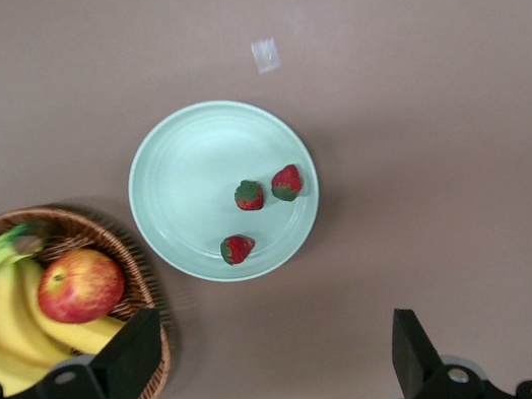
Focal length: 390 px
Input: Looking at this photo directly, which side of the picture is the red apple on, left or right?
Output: left
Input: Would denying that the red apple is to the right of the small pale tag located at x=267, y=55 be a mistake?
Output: no
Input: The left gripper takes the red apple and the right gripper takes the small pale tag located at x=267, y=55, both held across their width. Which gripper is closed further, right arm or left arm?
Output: right arm
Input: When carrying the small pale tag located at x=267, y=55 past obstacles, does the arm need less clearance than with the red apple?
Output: yes
